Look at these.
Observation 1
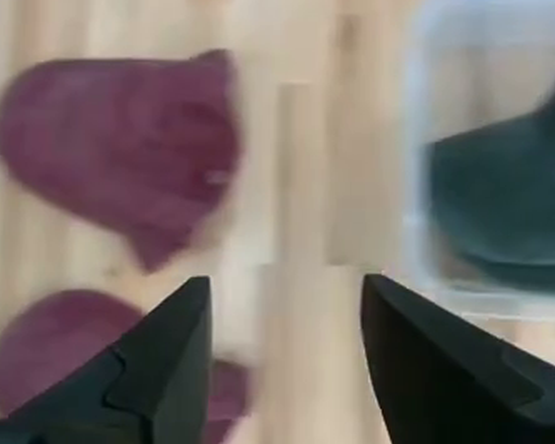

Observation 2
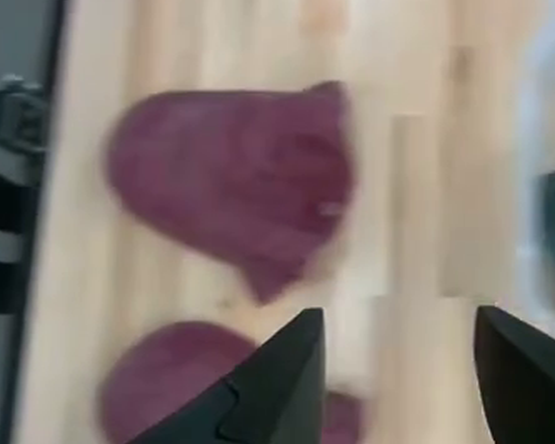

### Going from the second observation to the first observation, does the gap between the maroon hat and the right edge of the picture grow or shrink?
Grow.

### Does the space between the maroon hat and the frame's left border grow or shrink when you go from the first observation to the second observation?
Grow.

